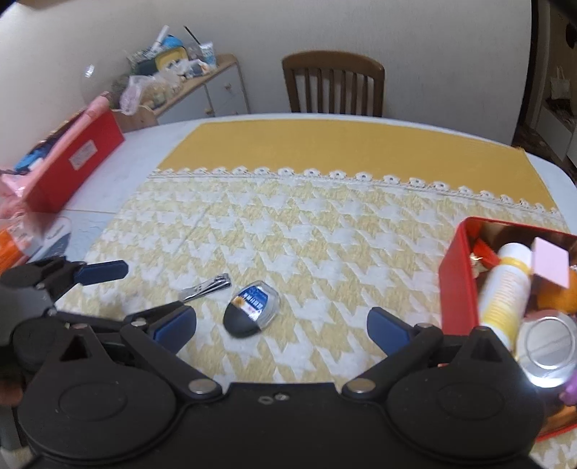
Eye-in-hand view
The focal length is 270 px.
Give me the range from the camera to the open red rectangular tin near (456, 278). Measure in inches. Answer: ~7.1 in
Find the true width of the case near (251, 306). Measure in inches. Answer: ~1.5 in
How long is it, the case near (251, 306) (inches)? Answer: ~2.2 in
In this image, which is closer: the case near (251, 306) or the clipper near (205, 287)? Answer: The case
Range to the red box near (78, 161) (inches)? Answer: ~18.3 in
